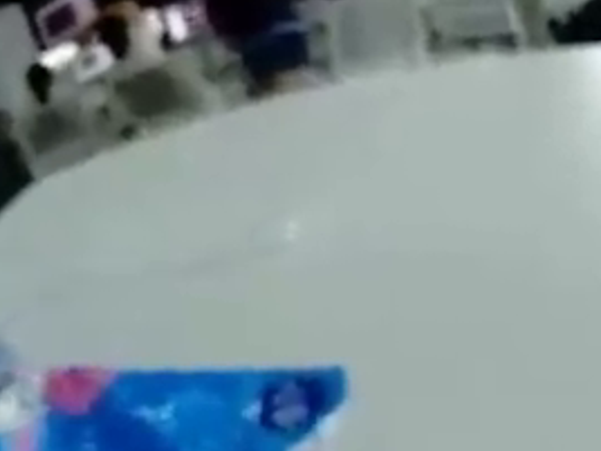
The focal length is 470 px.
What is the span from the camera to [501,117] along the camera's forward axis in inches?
20.87

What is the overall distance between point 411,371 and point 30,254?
57.6 centimetres

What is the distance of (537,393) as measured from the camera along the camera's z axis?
200mm

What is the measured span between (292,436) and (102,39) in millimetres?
2339

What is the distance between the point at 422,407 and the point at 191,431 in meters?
0.122

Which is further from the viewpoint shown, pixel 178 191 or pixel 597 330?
pixel 178 191

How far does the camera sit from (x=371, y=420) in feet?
0.714

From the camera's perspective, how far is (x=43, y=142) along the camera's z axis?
8.542ft

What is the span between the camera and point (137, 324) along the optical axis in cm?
35.6

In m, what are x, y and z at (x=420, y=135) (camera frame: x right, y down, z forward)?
(0.138, -0.107, 0.536)

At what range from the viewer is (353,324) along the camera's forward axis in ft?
0.936

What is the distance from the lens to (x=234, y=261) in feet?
1.298

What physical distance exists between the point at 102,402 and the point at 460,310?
0.203m

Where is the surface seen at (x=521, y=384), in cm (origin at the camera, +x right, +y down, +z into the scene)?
(11.0, 7.6, 20.9)

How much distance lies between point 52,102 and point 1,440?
285.6 centimetres

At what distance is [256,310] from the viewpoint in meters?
0.327

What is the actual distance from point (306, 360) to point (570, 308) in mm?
160

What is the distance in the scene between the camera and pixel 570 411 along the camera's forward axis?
7.28 inches

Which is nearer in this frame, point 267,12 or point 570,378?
point 570,378

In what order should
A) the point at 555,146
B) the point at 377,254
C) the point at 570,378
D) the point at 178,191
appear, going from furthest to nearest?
the point at 178,191 > the point at 555,146 > the point at 377,254 > the point at 570,378

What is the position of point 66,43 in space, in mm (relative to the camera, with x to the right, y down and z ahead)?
(-1690, -1395, 3026)

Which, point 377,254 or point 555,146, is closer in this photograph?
point 377,254

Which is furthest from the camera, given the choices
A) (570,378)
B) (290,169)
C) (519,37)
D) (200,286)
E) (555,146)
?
(519,37)
